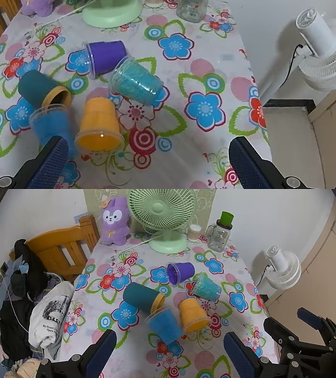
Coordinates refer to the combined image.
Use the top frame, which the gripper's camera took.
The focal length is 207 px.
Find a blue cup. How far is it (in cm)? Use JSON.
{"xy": [49, 125], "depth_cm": 29.2}
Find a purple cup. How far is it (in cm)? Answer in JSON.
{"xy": [105, 57], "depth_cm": 39.1}
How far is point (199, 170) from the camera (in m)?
0.311
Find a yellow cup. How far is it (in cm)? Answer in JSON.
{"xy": [99, 124], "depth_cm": 29.2}
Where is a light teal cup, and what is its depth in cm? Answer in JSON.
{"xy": [137, 80], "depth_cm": 35.4}
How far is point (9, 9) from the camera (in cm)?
60.2
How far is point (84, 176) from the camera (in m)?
0.306
